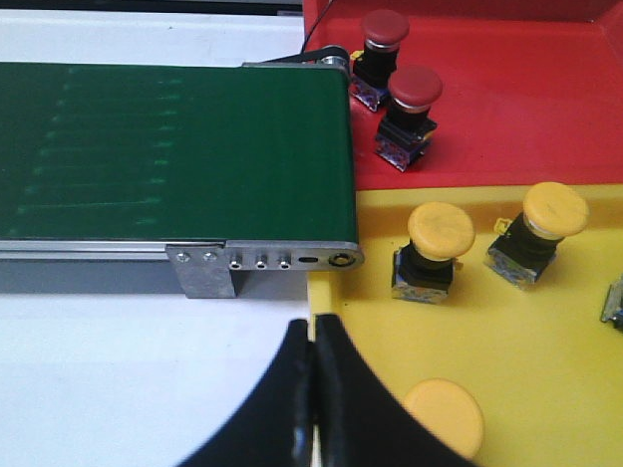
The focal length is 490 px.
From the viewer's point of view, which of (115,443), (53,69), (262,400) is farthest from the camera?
(53,69)

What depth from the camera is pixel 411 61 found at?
0.474 metres

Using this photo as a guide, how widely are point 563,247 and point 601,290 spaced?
0.126 feet

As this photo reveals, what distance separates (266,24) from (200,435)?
39.4cm

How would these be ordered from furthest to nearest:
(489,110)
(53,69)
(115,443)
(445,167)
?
1. (489,110)
2. (445,167)
3. (53,69)
4. (115,443)

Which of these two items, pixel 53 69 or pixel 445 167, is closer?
pixel 53 69

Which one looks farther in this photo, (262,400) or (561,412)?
(561,412)

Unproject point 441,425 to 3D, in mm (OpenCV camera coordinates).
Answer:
(58, 86, 225)

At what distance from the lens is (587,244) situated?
36.8cm

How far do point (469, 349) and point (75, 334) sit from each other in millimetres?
257

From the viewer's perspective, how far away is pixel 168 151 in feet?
1.030

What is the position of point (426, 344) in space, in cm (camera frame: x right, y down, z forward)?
(7.5, 7.2, 32.3)

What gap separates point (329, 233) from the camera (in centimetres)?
28.5

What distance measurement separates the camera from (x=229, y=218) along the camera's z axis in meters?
0.289

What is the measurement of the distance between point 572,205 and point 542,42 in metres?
0.282

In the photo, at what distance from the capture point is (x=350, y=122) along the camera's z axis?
1.112 ft

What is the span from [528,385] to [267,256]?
0.597ft

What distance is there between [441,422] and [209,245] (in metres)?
0.151

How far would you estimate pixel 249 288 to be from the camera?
0.344 meters

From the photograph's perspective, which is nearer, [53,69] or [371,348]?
[371,348]

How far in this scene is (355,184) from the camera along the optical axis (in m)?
0.310

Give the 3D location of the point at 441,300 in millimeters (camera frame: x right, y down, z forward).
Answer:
(86, 44, 329)

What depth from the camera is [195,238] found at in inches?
11.10
